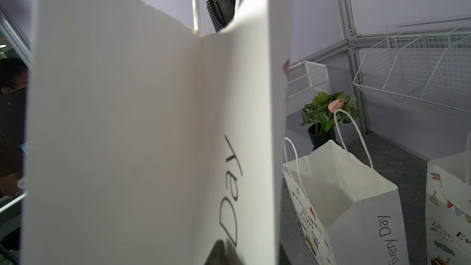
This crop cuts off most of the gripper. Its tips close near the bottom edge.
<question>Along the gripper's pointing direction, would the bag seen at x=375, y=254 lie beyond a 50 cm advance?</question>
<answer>No.</answer>
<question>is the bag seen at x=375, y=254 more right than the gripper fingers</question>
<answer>Yes.</answer>
